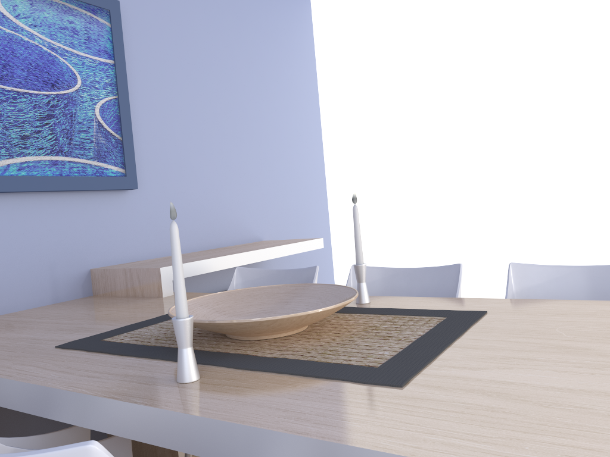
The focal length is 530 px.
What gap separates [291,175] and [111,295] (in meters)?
1.79

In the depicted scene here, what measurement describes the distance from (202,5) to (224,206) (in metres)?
1.19

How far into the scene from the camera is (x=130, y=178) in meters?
2.52

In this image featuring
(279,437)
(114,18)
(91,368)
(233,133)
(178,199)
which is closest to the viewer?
(279,437)

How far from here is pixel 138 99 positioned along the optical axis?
2.68 metres

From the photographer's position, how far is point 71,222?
2332 mm

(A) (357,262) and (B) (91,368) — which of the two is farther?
(A) (357,262)

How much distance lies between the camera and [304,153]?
3964mm

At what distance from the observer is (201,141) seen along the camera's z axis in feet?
9.98

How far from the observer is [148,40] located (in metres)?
2.75

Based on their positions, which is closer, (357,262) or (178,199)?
(357,262)

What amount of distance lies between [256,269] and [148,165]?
0.84 meters

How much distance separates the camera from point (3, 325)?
182 cm

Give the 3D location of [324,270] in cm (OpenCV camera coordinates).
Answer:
(16, 33, 413)

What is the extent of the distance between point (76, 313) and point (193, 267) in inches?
20.8

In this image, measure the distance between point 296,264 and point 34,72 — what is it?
7.04 ft

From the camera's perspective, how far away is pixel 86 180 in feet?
7.61

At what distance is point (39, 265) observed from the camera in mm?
2197

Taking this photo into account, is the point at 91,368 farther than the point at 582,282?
No

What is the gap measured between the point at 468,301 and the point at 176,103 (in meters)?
2.01

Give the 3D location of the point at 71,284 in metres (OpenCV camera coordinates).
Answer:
(-1.02, 0.25, 2.31)

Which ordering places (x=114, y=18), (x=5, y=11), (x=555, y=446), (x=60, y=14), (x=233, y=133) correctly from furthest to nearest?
(x=233, y=133)
(x=114, y=18)
(x=60, y=14)
(x=5, y=11)
(x=555, y=446)

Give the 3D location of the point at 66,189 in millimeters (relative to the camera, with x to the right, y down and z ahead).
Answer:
(-1011, -165, 2240)
